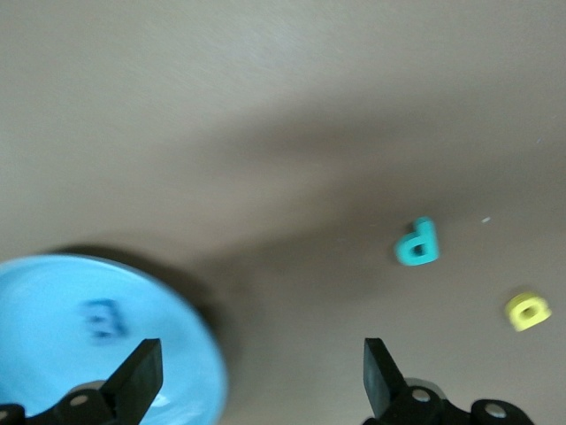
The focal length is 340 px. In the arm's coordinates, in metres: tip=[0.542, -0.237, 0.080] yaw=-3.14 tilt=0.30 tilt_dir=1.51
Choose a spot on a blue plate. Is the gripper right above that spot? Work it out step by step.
Blue plate: pixel (75, 313)
Where the gripper would land: (273, 256)
Offset right in the image ≈ -0.151 m
Offset up in the image ≈ -0.043 m
Image right, in the arm's axes = (cos(yaw), sin(yaw)) = (cos(-3.14), sin(-3.14)) = (-1.000, -0.002)
Image up, in the arm's axes = (-sin(yaw), cos(yaw)) = (0.002, -1.000)
Move = offset right · image right + offset up · image up = -0.151 · (-1.000, -0.002) + (-0.043) · (0.002, -1.000) = (0.151, 0.043) m
Target = tip + move = (0.542, -0.237) + (0.151, 0.043) = (0.693, -0.194) m
Distance to move = √(0.151² + 0.043²) = 0.157 m
Lined up (within 0.02 m)? 0.157 ≥ 0.02, so no
